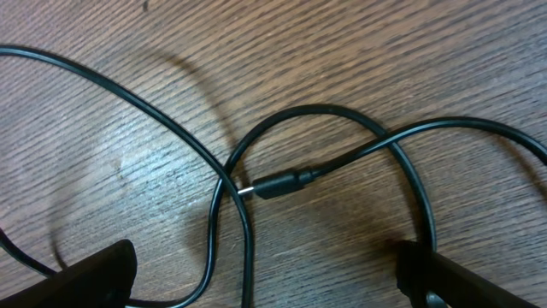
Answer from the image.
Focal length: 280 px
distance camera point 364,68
It's about 96mm away.
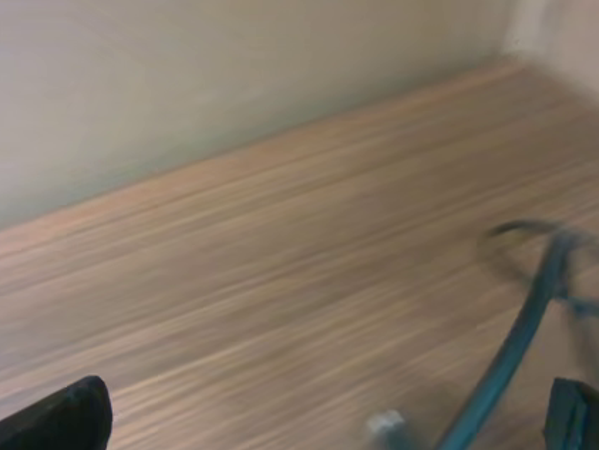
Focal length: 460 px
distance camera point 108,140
It's about 285mm away.
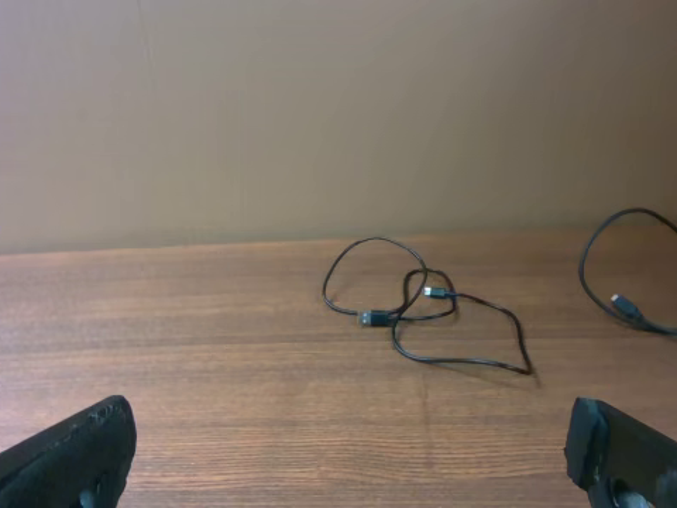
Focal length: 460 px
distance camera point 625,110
It's about 565mm away.
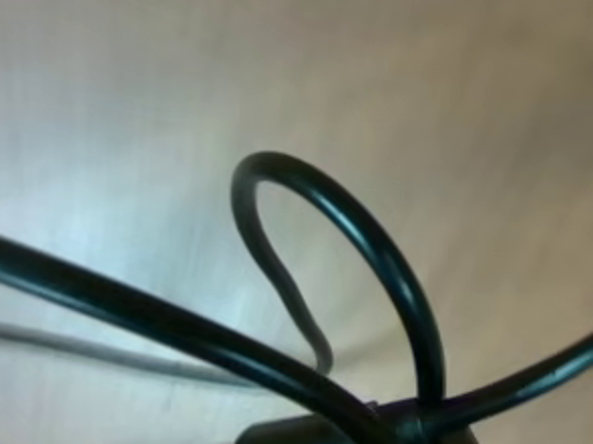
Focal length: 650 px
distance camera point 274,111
It's about 177mm away.
